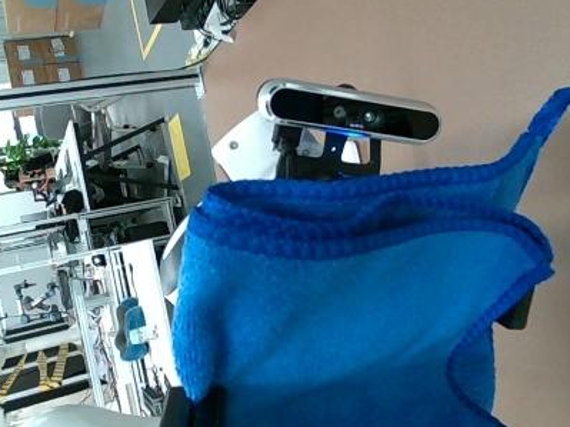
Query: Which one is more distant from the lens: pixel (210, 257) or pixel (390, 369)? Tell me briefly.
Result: Probably pixel (390, 369).
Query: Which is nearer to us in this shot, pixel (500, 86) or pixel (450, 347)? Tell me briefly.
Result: It's pixel (450, 347).
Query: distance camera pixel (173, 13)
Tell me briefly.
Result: I'd say 1197 millimeters.
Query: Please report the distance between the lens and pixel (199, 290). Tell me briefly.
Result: 146 millimeters or so.
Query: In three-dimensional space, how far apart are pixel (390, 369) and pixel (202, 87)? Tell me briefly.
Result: Around 1135 millimeters.
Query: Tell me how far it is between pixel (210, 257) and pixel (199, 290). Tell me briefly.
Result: roughly 10 millimeters
